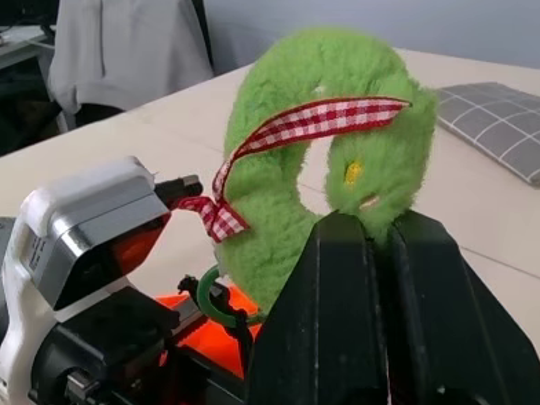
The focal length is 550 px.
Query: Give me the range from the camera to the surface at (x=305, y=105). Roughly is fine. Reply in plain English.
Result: Roughly 10 cm.
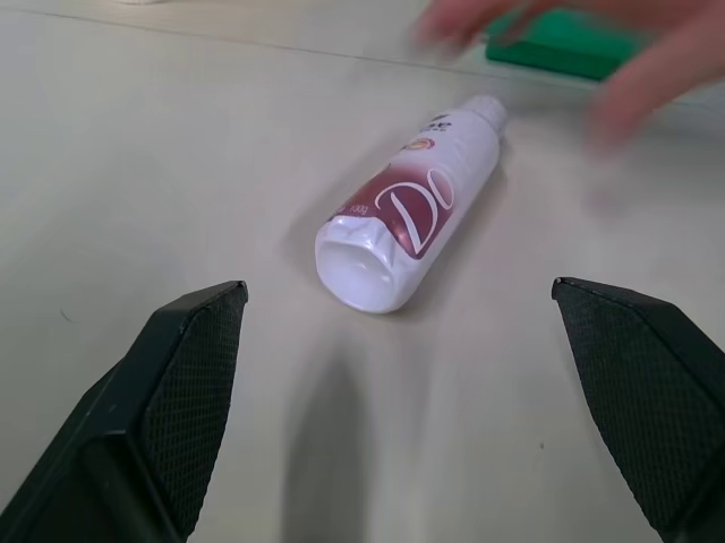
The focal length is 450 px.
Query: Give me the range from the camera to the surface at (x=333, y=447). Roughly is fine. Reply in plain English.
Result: Roughly 12 cm.
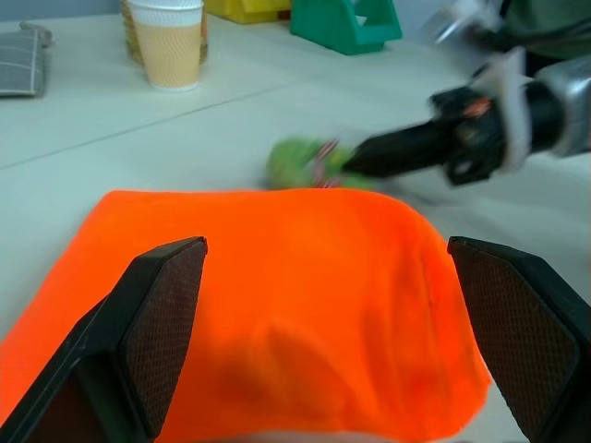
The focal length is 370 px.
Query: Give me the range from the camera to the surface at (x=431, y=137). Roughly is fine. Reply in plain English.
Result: Roughly 23 cm.
